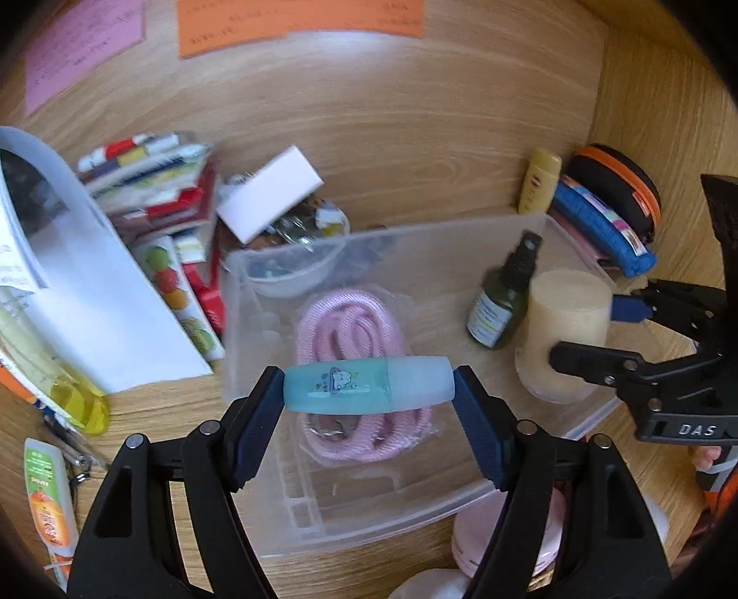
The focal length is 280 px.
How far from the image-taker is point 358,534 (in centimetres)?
7.0

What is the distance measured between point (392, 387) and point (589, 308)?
0.110m

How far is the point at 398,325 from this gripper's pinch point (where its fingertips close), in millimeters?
73

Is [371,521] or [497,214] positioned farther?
[497,214]

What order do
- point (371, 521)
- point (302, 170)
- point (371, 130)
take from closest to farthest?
point (371, 521) → point (302, 170) → point (371, 130)

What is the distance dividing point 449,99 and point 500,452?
0.299 meters

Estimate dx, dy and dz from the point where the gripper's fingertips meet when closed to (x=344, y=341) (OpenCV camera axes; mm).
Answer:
(-16, -7, 53)

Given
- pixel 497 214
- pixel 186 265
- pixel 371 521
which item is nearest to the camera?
pixel 371 521

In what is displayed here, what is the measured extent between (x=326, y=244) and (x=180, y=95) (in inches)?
7.19

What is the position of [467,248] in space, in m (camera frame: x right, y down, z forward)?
(0.076, -0.040, 0.210)

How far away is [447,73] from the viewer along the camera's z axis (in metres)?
0.205

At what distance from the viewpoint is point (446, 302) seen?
0.238 m

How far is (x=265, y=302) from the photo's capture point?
0.199 metres

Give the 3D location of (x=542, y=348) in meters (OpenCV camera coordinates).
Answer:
(0.097, 0.028, 0.137)

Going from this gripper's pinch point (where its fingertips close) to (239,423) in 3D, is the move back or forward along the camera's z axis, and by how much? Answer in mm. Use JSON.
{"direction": "back", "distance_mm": 57}

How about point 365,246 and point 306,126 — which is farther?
point 306,126

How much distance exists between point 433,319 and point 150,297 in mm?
204

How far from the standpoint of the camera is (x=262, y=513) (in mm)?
126

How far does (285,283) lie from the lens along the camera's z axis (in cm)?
19.1

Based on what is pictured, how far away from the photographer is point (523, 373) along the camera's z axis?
15.6cm

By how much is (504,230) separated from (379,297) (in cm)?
11.7

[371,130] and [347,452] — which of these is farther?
[371,130]

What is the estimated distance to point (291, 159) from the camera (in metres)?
0.167

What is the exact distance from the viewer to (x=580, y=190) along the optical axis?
10.78 inches

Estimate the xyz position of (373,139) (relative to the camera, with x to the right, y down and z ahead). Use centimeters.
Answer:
(0.4, -15.2, 24.0)

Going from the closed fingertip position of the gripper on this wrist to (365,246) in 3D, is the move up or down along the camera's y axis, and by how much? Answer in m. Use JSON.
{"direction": "up", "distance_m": 0.069}

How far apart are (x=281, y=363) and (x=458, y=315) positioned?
144 millimetres
